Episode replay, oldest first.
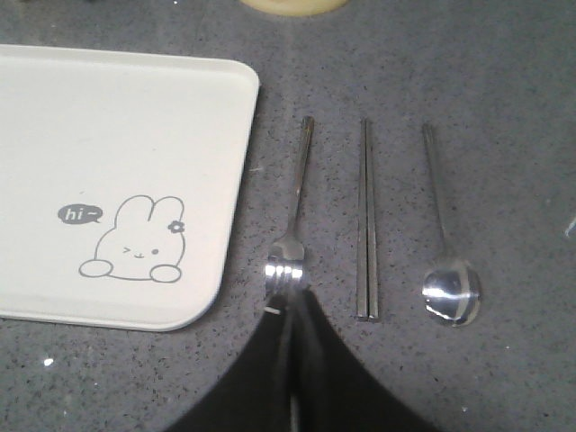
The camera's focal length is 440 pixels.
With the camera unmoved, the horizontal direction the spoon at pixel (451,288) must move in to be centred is left.
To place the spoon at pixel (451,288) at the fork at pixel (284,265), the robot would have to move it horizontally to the left in the image.
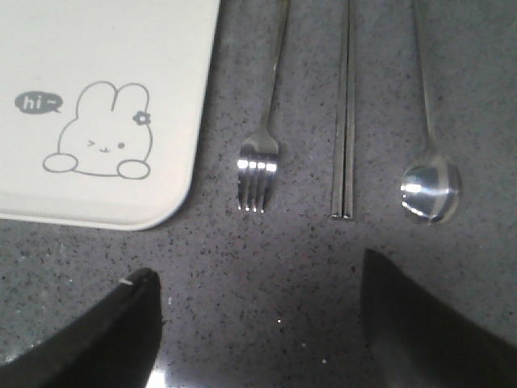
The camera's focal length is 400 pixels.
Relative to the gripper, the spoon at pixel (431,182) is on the right.
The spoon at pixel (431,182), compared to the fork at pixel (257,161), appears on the right side in the image.
